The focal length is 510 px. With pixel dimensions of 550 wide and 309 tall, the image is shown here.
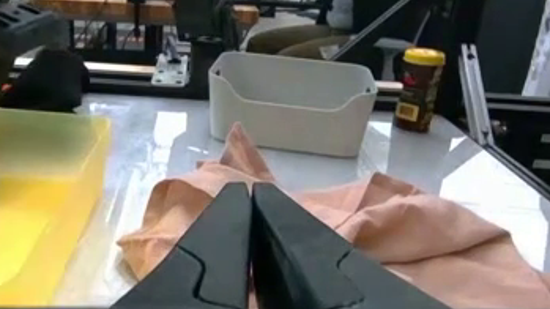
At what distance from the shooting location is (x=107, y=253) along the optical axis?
0.391 metres

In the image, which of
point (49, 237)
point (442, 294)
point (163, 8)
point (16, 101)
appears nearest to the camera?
point (49, 237)

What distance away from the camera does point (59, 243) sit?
33.7 cm

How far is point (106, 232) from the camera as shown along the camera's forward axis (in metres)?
0.415

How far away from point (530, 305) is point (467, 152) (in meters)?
0.317

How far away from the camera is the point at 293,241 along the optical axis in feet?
0.257

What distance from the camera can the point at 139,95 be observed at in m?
0.740

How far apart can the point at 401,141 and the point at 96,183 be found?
0.409 meters

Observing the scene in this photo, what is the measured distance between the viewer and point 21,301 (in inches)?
10.48

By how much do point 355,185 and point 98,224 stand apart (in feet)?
0.833

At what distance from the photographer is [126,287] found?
1.175 ft

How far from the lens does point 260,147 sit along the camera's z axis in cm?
61.7

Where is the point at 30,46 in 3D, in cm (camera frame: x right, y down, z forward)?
(-17.7, -7.8, 34.6)

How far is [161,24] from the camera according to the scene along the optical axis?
1.737 metres

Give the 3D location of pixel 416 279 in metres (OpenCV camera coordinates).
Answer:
(0.104, 0.093, 0.406)

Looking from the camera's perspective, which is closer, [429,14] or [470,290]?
[470,290]

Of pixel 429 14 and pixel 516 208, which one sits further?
pixel 429 14

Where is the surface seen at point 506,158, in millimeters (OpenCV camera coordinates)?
(278, 3, 661)

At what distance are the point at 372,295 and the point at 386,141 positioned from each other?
2.087 ft

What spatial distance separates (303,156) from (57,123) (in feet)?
0.921

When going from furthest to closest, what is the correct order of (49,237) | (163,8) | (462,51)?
(163,8) > (462,51) > (49,237)

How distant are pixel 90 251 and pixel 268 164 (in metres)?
0.239

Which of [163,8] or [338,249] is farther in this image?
[163,8]
